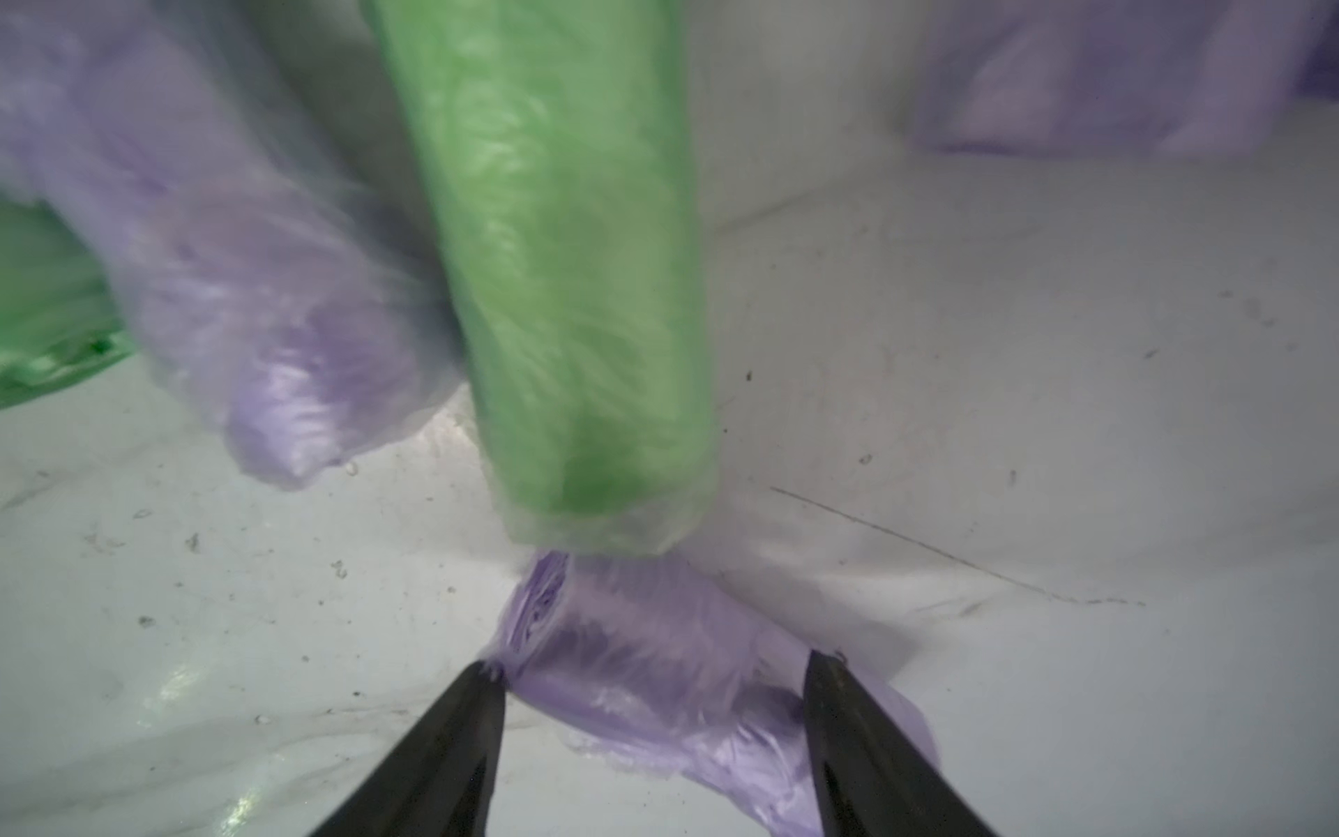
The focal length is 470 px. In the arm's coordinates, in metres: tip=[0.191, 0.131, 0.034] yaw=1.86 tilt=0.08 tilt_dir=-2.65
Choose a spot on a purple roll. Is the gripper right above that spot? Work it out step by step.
Purple roll: pixel (625, 646)
Spot straight below the gripper: (656, 686)
Offset right in the picture ≈ -0.007 m
Offset up in the picture ≈ 0.009 m
Picture right, in the arm's axes = (cos(yaw), sin(yaw)) = (cos(1.86), sin(1.86)) = (-0.285, 0.958)
Picture up, in the arm's axes = (-sin(yaw), cos(yaw)) = (-0.958, -0.285)
Move = offset right × picture right + offset up × picture up = -0.007 × (-0.285, 0.958) + 0.009 × (-0.958, -0.285) = (-0.007, -0.009) m
Goal = tip + move = (0.191, 0.131) + (-0.007, -0.009) = (0.184, 0.122) m
Distance to move = √((-0.007)² + (-0.009)²) = 0.011 m
Lined up (within 0.02 m)? 0.011 < 0.02, so yes
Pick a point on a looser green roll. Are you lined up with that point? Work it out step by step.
Looser green roll: pixel (541, 88)
Spot straight below the gripper: (656, 686)
Offset right in the picture ≈ -0.013 m
Offset up in the picture ≈ 0.095 m
Picture right, in the arm's axes = (cos(yaw), sin(yaw)) = (cos(1.86), sin(1.86)) = (-0.285, 0.958)
Picture up, in the arm's axes = (-sin(yaw), cos(yaw)) = (-0.958, -0.285)
Move = offset right × picture right + offset up × picture up = -0.013 × (-0.285, 0.958) + 0.095 × (-0.958, -0.285) = (-0.087, -0.040) m
Goal = tip + move = (0.191, 0.131) + (-0.087, -0.040) = (0.104, 0.091) m
Distance to move = √((-0.087)² + (-0.040)²) = 0.096 m
Lined up (within 0.02 m)? 0.096 ≥ 0.02, so no
